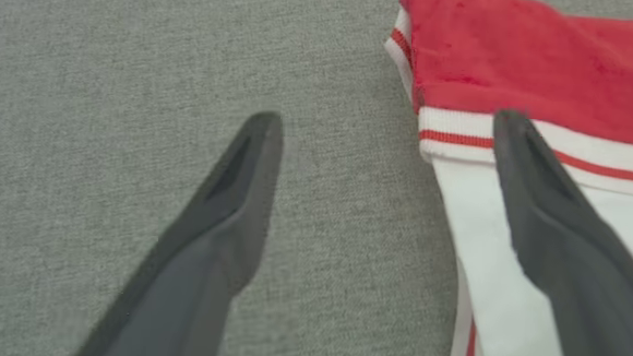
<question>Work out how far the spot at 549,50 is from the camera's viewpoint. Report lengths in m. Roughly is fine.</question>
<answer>about 0.17 m</answer>
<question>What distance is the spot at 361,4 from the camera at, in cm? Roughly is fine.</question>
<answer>about 22 cm</answer>
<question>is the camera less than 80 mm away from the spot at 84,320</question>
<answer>nope</answer>
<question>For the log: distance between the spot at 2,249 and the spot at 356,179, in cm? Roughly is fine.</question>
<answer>about 12 cm</answer>
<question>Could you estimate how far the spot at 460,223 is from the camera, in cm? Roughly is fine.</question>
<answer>about 16 cm</answer>
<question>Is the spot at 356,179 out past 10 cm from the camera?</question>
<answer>yep</answer>
